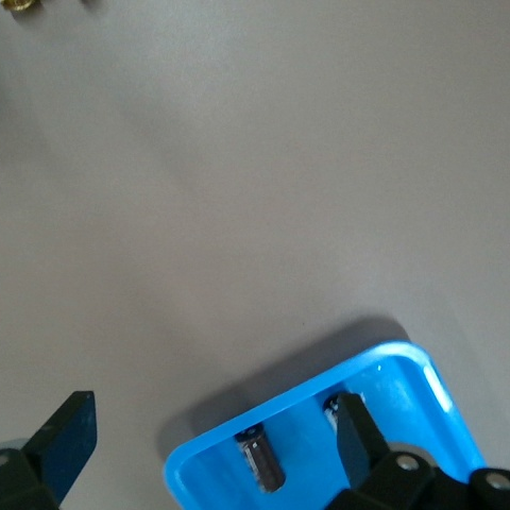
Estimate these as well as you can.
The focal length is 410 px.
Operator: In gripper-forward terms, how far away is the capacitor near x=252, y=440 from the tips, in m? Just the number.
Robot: 0.195
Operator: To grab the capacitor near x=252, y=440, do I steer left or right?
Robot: right
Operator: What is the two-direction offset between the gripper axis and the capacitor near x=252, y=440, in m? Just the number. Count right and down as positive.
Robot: [0.019, 0.118]
